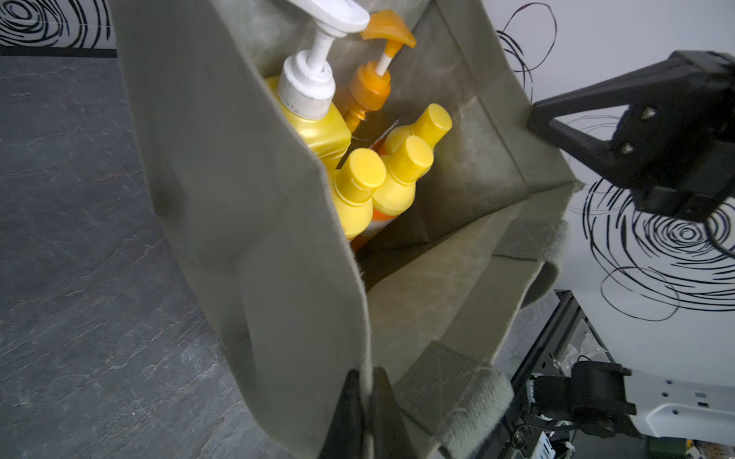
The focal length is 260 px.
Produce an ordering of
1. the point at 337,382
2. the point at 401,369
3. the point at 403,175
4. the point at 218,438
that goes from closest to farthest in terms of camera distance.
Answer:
1. the point at 337,382
2. the point at 401,369
3. the point at 403,175
4. the point at 218,438

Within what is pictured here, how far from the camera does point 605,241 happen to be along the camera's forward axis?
22.76 inches

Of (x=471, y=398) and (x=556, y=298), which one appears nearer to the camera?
(x=471, y=398)

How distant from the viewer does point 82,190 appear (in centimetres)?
28.8

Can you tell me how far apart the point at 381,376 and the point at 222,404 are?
27.9cm

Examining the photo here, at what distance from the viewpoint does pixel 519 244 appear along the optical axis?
17.6 centimetres

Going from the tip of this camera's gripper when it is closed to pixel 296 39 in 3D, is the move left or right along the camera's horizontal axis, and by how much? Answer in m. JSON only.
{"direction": "left", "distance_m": 0.045}

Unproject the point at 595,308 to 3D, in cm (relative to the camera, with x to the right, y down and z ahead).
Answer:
(57.0, 17.6, 63.3)

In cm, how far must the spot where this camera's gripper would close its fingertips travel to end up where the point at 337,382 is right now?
1.4

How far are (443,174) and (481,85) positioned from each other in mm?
78

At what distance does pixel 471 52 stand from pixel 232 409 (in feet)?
1.309

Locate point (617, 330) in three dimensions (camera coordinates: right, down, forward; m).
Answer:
(0.606, 0.221, 0.615)

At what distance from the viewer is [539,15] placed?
543mm

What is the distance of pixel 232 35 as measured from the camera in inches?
3.28

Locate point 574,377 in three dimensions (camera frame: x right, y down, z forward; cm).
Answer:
(33.4, 21.7, 40.8)

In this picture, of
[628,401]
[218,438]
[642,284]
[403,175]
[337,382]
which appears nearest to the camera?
[337,382]

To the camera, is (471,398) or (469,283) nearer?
(471,398)

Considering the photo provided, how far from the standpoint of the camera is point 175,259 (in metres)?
0.303

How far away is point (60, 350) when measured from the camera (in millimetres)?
239

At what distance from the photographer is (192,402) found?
26.7cm

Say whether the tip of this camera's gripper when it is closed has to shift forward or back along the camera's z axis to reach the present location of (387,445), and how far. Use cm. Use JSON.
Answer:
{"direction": "back", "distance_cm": 3.5}

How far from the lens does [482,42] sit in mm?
203

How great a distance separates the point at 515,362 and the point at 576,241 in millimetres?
333

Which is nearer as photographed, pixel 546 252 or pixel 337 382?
pixel 337 382

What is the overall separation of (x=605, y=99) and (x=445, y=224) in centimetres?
14.6

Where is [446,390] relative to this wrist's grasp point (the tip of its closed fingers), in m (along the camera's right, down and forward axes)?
(0.037, 0.017, 0.022)

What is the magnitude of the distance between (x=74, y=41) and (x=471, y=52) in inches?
20.45
